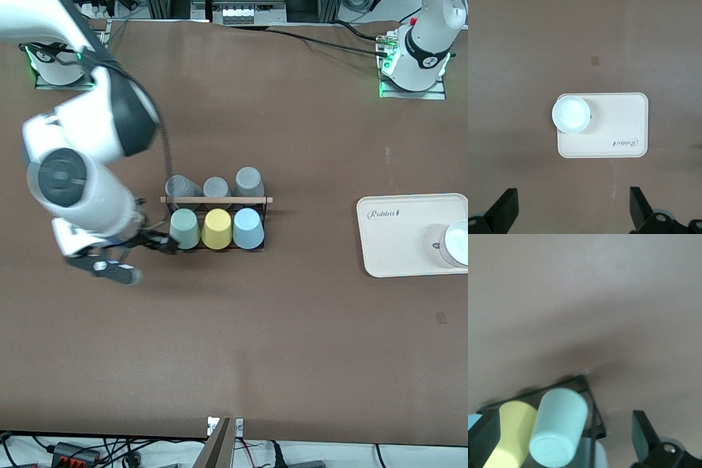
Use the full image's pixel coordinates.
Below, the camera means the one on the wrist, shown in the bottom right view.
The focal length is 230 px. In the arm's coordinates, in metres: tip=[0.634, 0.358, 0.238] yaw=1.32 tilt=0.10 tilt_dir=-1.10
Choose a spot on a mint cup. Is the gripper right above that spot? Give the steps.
Mint cup: at (560, 426)
Where the gripper would land: (586, 341)
Offset right in the picture ~ -0.021 m
Offset up in the picture ~ -0.067 m
Picture right, in the arm's axes = (cos(yaw), sin(yaw)) = (cos(1.32), sin(1.32)) = (0.248, 0.969)
Picture up, in the arm's axes = (-sin(yaw), cos(yaw)) = (-0.969, 0.248)
Move = offset right * picture right + offset up * picture up = -0.021 * (0.248, 0.969) + (-0.067) * (-0.969, 0.248) = (0.060, -0.037) m
New position = tip + move = (0.634, 0.358) + (0.060, -0.037) = (0.694, 0.321) m
Distance to move = sqrt(0.060**2 + (-0.037)**2) = 0.070 m
Lined up (within 0.02 m)? 0.070 >= 0.02, so no
